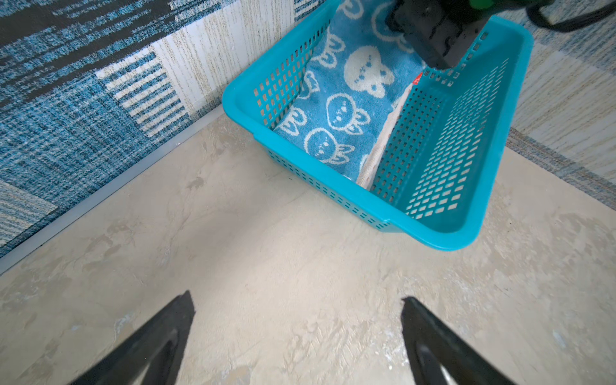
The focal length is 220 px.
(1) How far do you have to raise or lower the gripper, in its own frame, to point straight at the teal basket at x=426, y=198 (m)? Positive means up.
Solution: -0.034
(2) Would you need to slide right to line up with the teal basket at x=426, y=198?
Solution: yes
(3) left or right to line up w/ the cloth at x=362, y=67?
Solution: right
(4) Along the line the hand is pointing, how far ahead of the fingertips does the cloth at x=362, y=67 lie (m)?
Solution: 0.256
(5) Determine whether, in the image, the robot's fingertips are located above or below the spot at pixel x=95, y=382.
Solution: above
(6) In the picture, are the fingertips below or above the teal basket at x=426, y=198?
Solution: below
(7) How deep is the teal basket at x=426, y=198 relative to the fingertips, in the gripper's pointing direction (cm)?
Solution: 15.0
